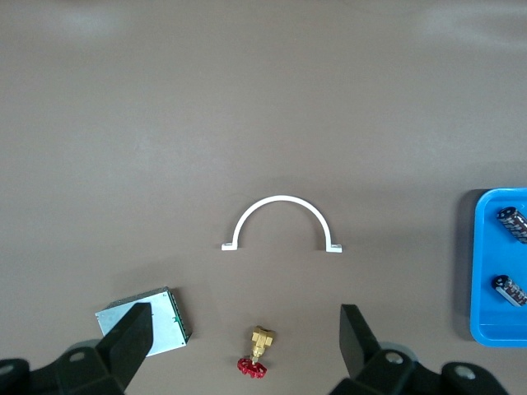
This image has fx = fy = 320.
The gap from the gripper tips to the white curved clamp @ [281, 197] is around 36.2 centimetres.
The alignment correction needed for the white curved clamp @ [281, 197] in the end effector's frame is 3.4 centimetres right and 3.6 centimetres up.
